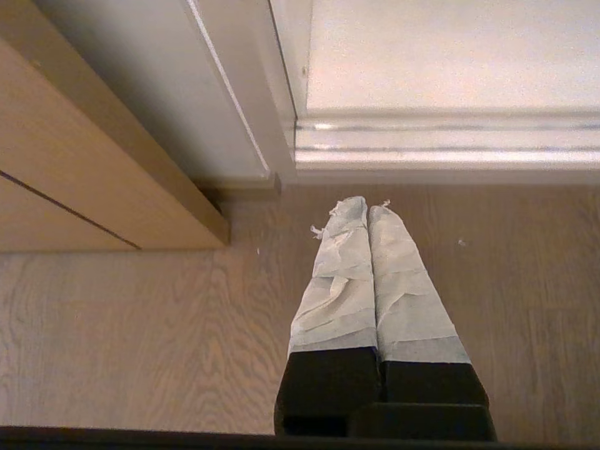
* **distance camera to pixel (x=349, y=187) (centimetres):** 74.7
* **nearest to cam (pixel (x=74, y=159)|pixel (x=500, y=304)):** pixel (x=74, y=159)
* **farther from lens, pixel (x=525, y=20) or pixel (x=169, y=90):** pixel (x=525, y=20)
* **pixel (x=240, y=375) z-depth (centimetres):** 66.7
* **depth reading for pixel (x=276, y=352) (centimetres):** 67.1
